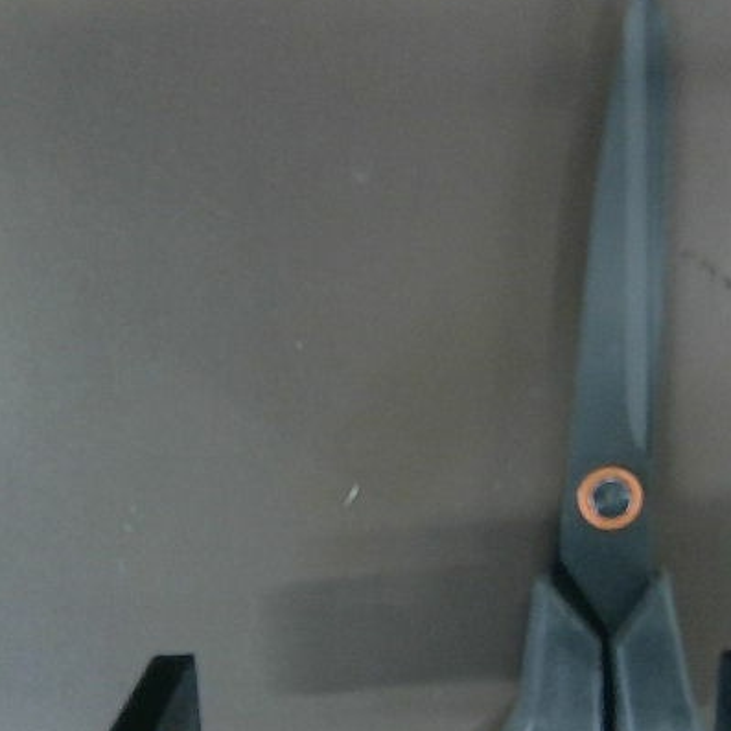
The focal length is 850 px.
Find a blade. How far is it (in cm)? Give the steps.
Position in the image: (608, 558)
Opposite edges: (584, 306), (660, 309)
Span in pixels = sqrt((660 - 584)^2 + (309 - 306)^2) = 76 px
Real span ≈ 1.3 cm
Distance = focal length * real span / span in pixels = 850 * 1.3 / 76 = 14.5 cm
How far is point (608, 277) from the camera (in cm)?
13.8
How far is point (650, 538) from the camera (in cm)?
14.5
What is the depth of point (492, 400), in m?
0.145
